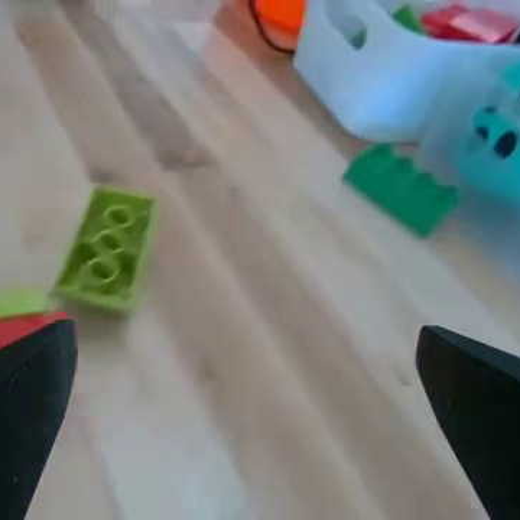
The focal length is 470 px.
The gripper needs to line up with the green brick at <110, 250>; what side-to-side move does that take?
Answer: left: 2.1 inches
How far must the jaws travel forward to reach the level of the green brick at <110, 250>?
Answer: 4.0 inches
